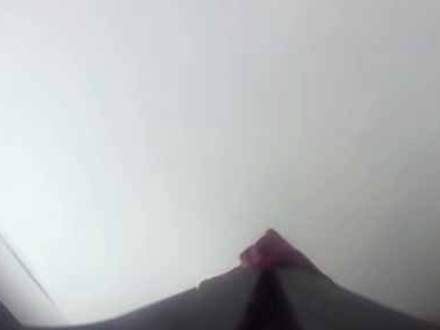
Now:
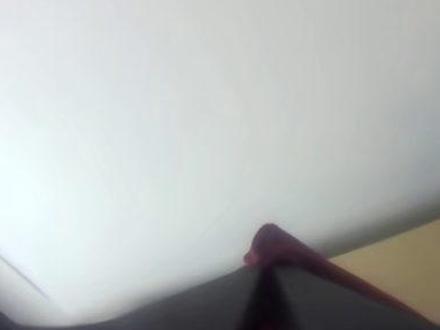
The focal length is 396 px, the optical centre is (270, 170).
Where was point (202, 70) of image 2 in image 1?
[295, 144]
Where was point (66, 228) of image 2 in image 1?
[92, 249]
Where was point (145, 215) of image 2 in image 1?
[185, 263]
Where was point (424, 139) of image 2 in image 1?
out of view
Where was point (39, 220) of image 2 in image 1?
[65, 233]
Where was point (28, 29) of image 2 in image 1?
[103, 41]
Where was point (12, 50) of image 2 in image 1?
[78, 58]
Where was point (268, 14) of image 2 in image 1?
[384, 106]
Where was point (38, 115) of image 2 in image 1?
[92, 134]
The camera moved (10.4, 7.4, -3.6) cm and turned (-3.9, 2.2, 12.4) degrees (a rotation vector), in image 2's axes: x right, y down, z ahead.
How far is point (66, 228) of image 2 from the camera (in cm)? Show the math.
Match in image 1: (92, 249)
Lens distortion: too large to triangulate
Depth ≈ 89.8 cm
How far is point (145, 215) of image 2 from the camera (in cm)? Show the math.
Match in image 1: (185, 263)
Lens distortion: too large to triangulate
Depth ≈ 80.5 cm
